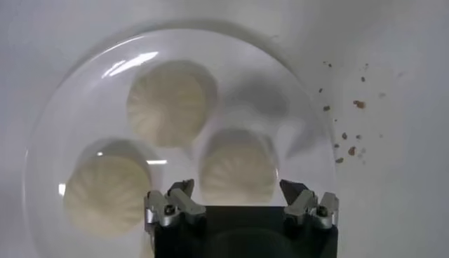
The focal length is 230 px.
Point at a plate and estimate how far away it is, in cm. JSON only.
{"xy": [261, 106], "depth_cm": 25.1}
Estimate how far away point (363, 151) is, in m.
0.276
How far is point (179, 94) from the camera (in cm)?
23.3
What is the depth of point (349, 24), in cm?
26.6
